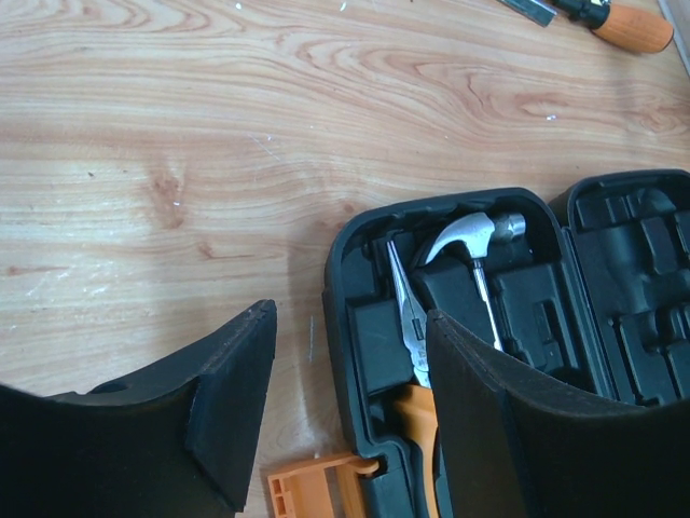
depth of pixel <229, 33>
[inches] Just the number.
9
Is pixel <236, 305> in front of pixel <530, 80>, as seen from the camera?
Yes.
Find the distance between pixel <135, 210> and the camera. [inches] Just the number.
8
